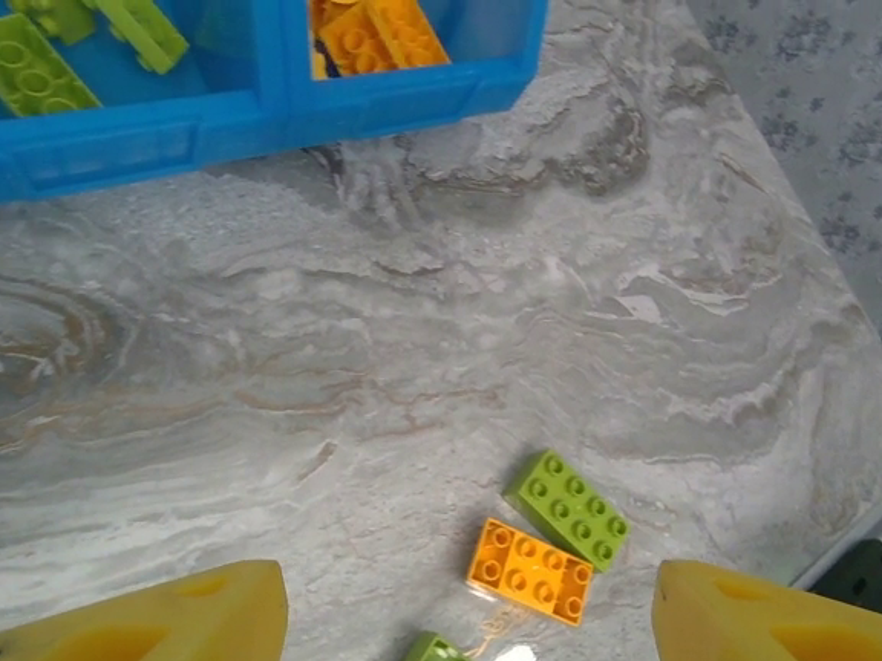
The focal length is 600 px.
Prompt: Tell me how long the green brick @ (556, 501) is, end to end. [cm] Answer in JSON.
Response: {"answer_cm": 6.5}

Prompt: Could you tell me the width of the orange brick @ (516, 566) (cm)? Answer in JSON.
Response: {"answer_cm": 3.1}

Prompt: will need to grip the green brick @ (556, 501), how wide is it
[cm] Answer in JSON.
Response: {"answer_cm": 3.6}

